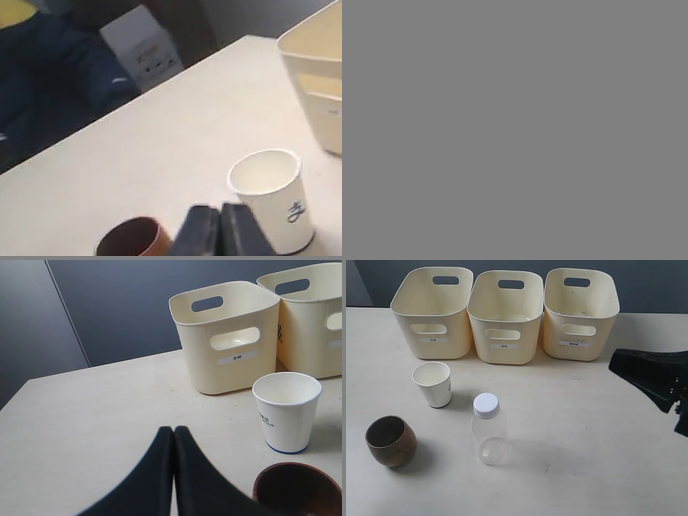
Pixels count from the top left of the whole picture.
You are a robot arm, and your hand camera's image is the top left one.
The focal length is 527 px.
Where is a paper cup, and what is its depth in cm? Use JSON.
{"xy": [274, 201], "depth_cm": 47.5}
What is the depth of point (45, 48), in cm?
125.3
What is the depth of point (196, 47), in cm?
220.0
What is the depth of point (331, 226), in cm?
53.2
